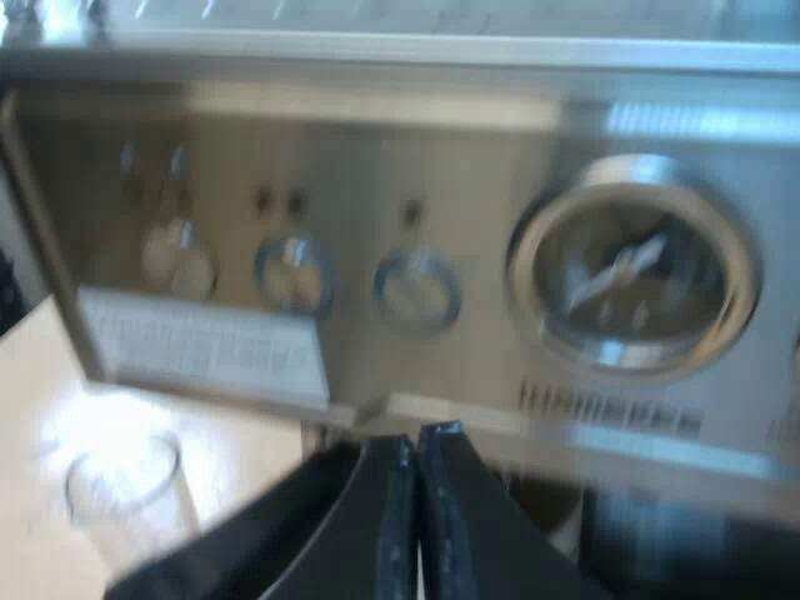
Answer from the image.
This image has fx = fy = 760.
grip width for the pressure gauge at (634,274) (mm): 46
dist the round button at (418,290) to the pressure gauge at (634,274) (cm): 4.7
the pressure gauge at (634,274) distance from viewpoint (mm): 154
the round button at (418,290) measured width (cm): 2.0
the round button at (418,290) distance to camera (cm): 17.1
